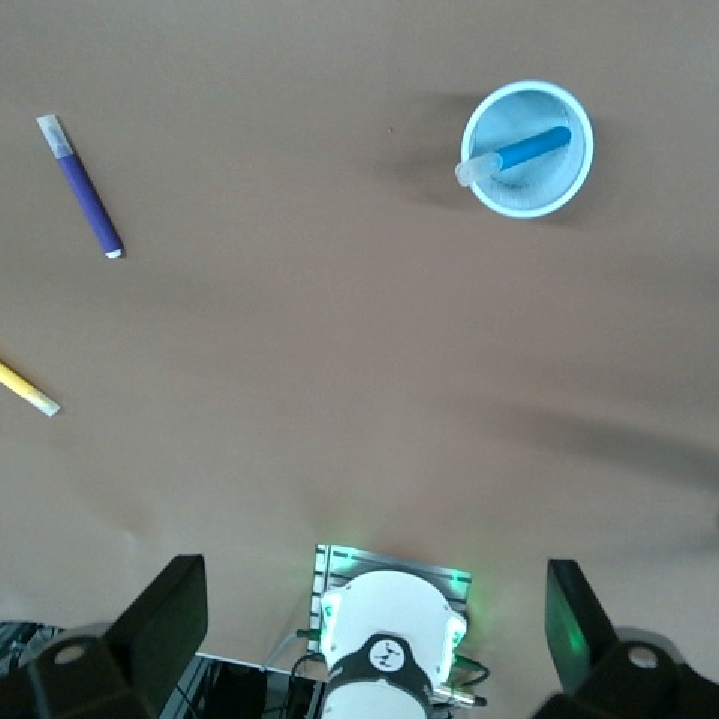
| fingertips → the blue marker at 484,165 | 0.315 metres |
